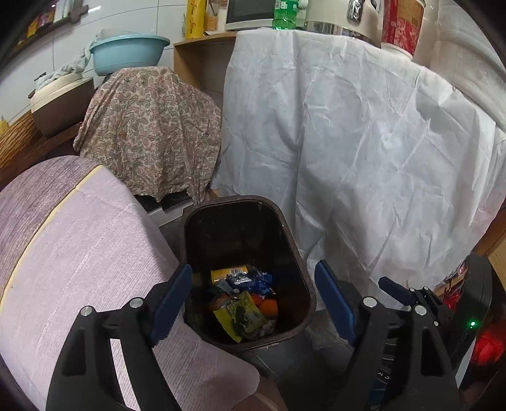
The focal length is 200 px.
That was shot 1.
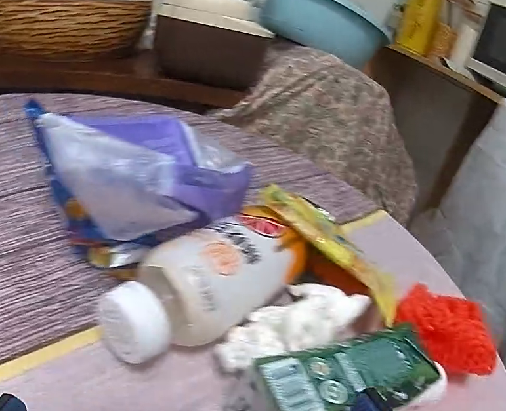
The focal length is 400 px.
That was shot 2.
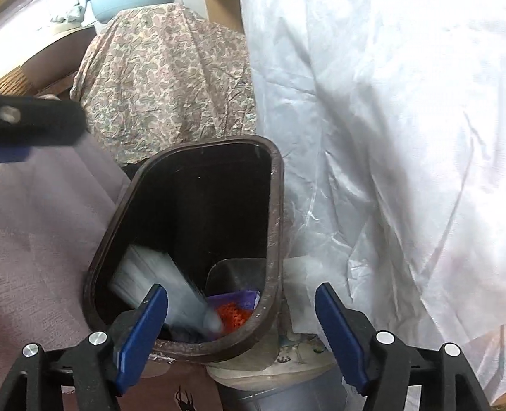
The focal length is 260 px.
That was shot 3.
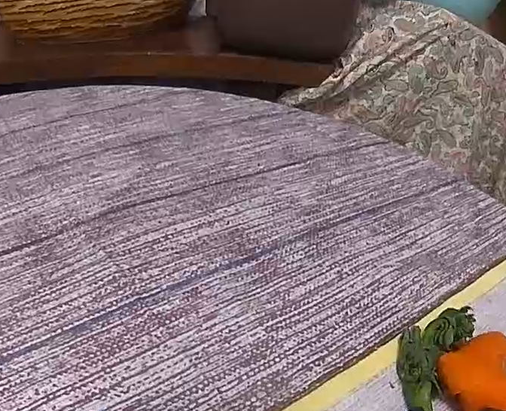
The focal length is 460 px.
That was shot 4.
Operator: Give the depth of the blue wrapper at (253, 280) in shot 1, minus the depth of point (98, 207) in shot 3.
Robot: 21.5 cm
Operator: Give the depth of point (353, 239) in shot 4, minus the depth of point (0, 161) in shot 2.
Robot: -4.9 cm
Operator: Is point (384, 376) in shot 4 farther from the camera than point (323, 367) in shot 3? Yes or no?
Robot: no
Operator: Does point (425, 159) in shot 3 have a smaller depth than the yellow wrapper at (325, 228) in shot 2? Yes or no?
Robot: yes
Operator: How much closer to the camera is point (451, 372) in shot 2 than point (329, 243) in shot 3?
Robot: 21.7 cm
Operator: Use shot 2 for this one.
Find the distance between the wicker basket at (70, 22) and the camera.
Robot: 65.9 cm
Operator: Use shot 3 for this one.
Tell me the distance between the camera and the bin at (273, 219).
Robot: 24.3 cm
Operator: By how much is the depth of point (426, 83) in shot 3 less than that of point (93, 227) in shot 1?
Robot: 2.0 cm
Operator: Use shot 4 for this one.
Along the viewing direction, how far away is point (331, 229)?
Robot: 28.4 cm
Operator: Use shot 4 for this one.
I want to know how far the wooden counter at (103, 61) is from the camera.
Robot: 61.5 cm
